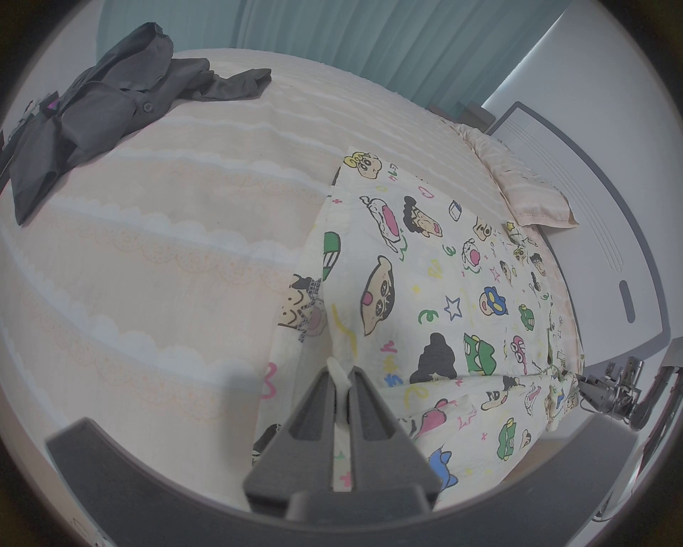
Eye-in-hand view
Query: Estimate the distance that separates the surface at x=189, y=366 and the surface at x=294, y=254. (in cm) Use a full sentence.
Result: As the crow flies, the surface at x=189, y=366 to the surface at x=294, y=254 is 9.2 cm.
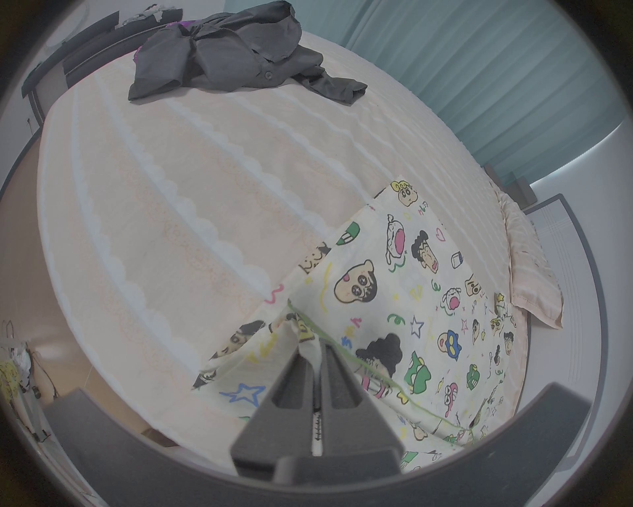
Query: Estimate the distance that separates the surface at x=385, y=134 and the surface at x=404, y=396. (in cm) Use a full sentence.
Result: As the crow flies, the surface at x=385, y=134 to the surface at x=404, y=396 is 41.1 cm.
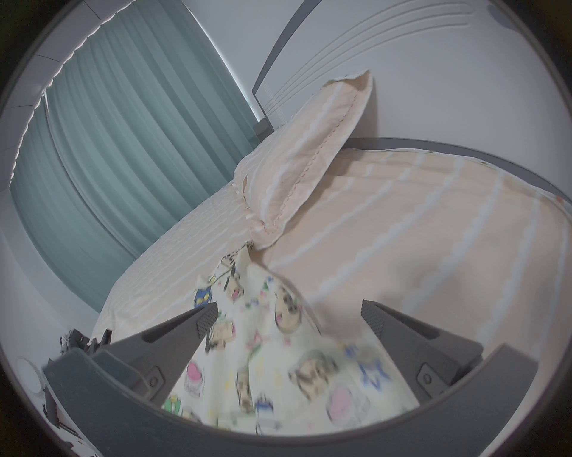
Query: Estimate the distance that separates the surface at x=267, y=300 and the surface at x=207, y=226. (in cm) Use a full sentence.
Result: As the crow flies, the surface at x=267, y=300 to the surface at x=207, y=226 is 45.6 cm.
